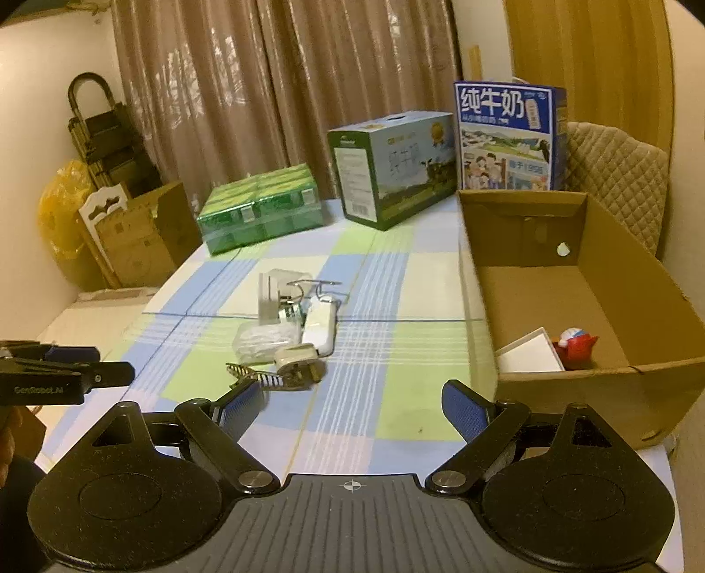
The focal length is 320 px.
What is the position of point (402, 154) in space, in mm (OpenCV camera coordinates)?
(100, -293, 590)

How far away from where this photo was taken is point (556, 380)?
16.9 cm

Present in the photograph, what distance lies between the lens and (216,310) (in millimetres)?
526

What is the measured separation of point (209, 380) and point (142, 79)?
2011 millimetres

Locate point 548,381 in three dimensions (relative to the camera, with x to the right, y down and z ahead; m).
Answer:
(0.119, 0.046, 0.170)

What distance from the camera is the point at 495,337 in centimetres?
37.6

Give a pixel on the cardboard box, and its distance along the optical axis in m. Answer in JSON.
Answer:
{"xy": [617, 282], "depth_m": 0.321}

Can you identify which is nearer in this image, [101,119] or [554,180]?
[554,180]

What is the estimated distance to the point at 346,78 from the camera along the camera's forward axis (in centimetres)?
128.6

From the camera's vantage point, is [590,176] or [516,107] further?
[590,176]

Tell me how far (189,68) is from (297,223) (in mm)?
1448

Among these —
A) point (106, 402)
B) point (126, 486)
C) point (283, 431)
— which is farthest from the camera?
point (106, 402)

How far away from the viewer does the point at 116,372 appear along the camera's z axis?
197mm

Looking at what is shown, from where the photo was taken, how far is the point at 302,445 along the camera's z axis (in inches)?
12.05

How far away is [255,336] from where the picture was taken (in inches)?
16.40

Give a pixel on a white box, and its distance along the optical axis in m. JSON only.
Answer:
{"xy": [531, 351], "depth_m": 0.306}

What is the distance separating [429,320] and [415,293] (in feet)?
0.208

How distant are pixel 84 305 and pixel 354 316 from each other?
62.25 inches

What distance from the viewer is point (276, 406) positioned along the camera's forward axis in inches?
13.84
